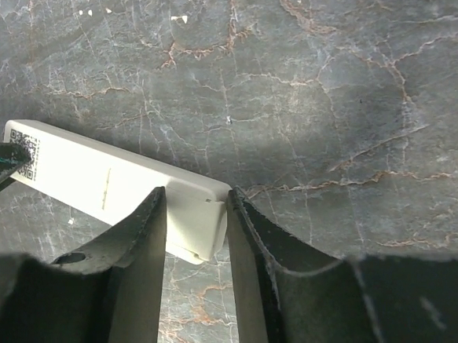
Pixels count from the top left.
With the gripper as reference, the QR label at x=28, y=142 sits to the left.
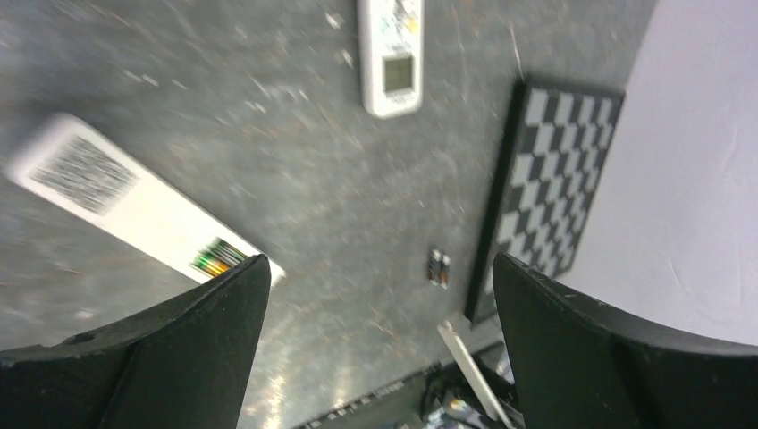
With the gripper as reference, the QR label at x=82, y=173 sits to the left.
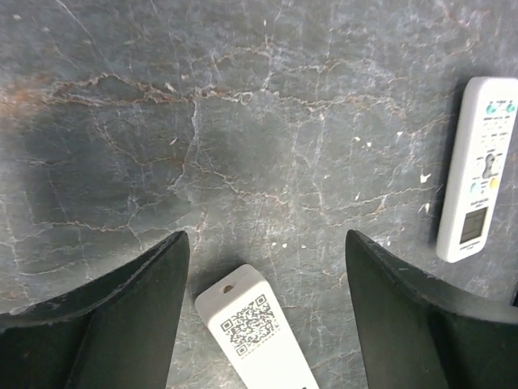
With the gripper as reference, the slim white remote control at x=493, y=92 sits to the right.
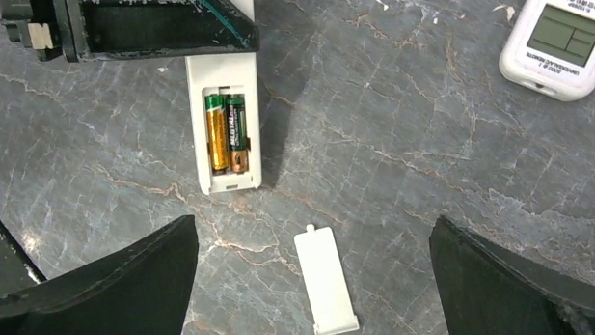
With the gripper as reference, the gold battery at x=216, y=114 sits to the left.
